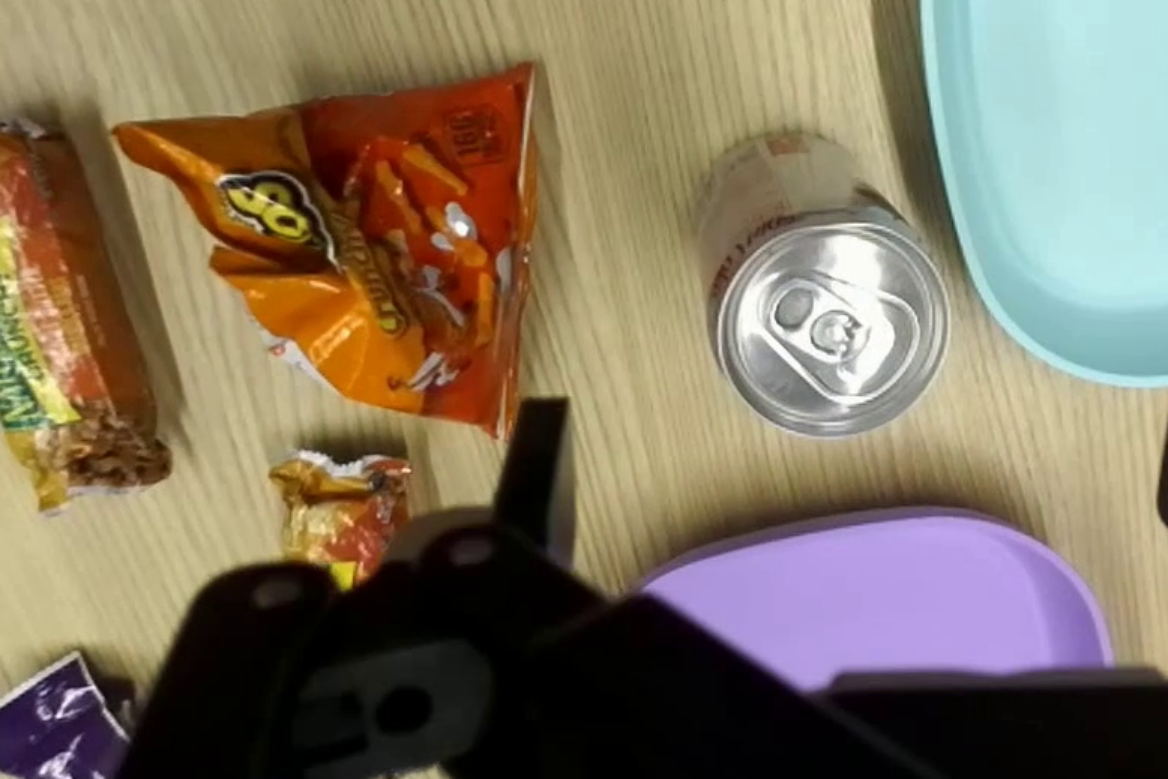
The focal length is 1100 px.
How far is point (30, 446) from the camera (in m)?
0.347
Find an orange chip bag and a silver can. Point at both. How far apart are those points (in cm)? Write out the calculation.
Orange chip bag: at (356, 194), depth ≈ 30.1 cm
Silver can: at (815, 266), depth ≈ 24.4 cm
Gap in the image plane ≈ 12.0 cm
Depth gap = 30.1 - 24.4 = 5.7 cm
Total distance = √(gap in the image plane² + depth gap²) = √(12.0² + 5.7²) = 13.3 cm
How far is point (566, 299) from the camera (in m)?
0.363
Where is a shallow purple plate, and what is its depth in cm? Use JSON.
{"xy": [910, 589], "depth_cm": 39.2}
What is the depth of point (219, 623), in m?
0.103
